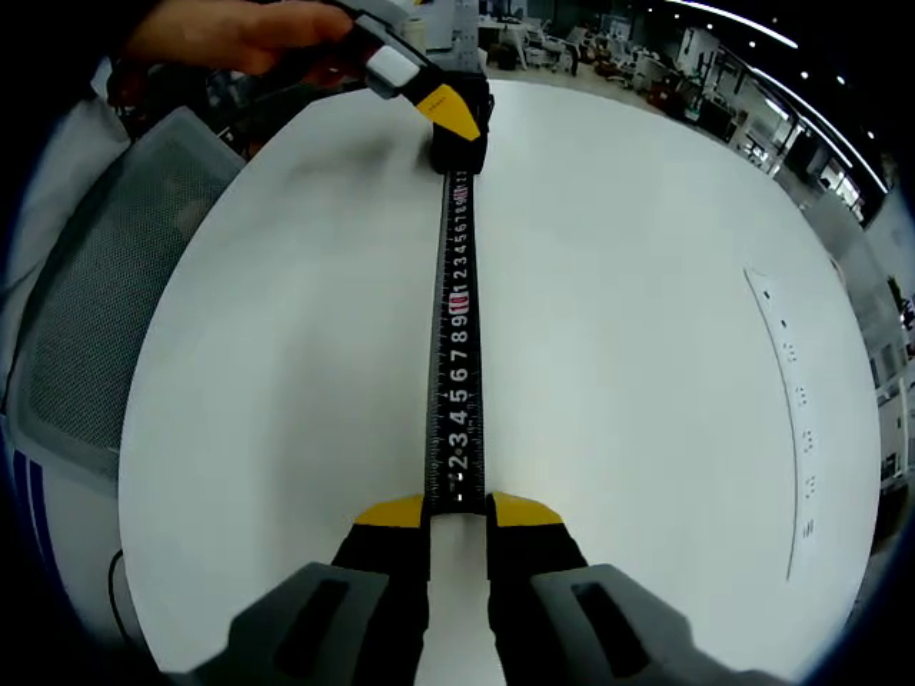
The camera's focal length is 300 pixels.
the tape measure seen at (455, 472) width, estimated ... 2.3 centimetres
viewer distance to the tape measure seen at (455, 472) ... 11.4 centimetres
